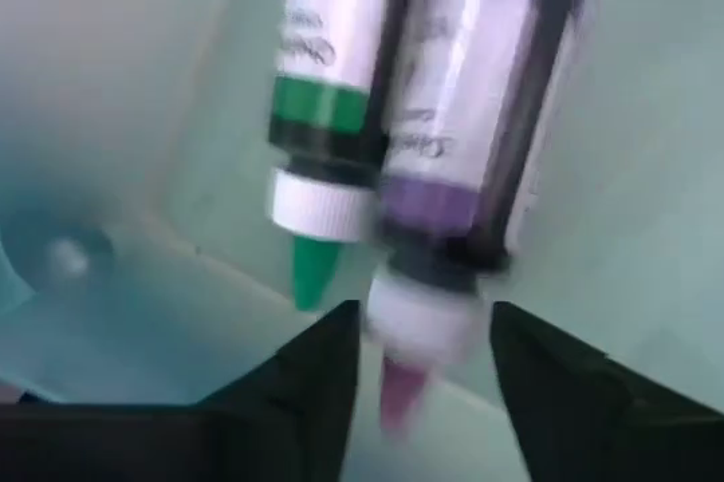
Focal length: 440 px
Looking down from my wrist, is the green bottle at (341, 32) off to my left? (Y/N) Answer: Y
